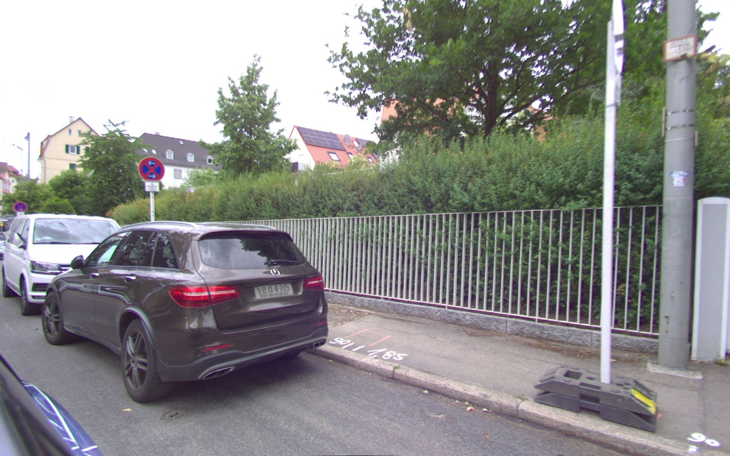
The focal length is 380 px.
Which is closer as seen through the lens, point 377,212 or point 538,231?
point 538,231

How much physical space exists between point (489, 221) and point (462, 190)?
595mm

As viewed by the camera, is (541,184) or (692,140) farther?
(541,184)

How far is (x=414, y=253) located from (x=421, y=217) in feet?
2.00

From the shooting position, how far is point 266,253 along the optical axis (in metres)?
4.66

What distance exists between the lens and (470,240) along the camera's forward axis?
5722mm

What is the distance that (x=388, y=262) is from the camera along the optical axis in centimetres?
680

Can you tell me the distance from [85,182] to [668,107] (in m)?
42.5

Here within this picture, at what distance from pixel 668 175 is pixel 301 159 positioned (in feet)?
140

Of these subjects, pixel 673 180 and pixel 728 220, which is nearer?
pixel 728 220

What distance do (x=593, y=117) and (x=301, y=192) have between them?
18.3 feet

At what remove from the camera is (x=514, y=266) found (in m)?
5.42

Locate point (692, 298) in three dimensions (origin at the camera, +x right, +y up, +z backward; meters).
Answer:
(3.19, -0.66, -3.63)

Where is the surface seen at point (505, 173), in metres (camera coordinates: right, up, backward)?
(2.08, 0.74, -5.42)

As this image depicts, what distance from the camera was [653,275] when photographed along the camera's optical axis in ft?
14.5

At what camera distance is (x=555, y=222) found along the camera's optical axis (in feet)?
16.5

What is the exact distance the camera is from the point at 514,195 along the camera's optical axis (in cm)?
530

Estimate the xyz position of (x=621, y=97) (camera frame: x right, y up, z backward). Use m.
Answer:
(2.00, 0.96, -2.90)

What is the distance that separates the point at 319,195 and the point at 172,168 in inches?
2381

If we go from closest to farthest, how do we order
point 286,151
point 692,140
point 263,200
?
point 692,140 < point 263,200 < point 286,151

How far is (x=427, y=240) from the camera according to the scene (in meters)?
6.40

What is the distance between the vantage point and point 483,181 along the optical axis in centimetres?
567

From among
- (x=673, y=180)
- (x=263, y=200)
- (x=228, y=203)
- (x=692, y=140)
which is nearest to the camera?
(x=692, y=140)
